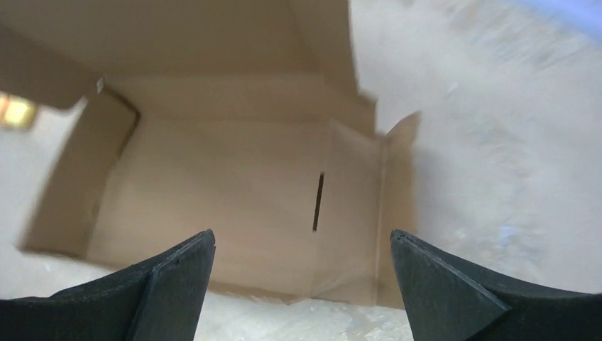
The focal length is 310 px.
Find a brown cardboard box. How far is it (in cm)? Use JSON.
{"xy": [249, 156], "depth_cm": 36.9}
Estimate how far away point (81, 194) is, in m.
0.34
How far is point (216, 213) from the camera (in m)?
0.35
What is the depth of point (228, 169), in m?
0.37
